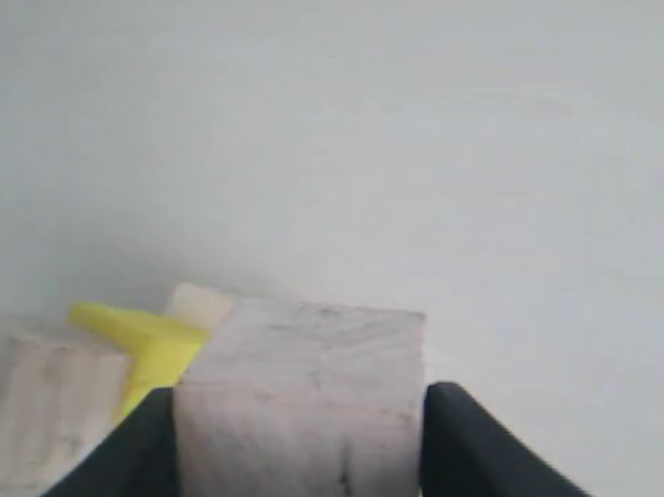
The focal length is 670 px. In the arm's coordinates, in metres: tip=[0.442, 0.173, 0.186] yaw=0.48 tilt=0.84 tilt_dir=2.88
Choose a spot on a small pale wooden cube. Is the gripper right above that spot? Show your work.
Small pale wooden cube: at (27, 396)
Going straight down, the gripper lands at: (305, 437)
Error right in the image ≈ -0.145 m
Error up in the image ≈ 0.001 m
Image right, in the arm's axes = (cos(yaw), sin(yaw)) = (cos(0.48), sin(0.48)) = (0.887, 0.462)
Image up, in the arm's axes = (-sin(yaw), cos(yaw)) = (-0.462, 0.887)
Move = error right × image right + error up × image up = -0.145 × (0.887, 0.462) + 0.001 × (-0.462, 0.887) = (-0.129, -0.066) m
Goal = tip + move = (0.442, 0.173) + (-0.129, -0.066) = (0.313, 0.107) m
Length of the move = √((-0.129)² + (-0.066)²) = 0.145 m
Lined up (within 0.02 m)? 0.145 ≥ 0.02, so no
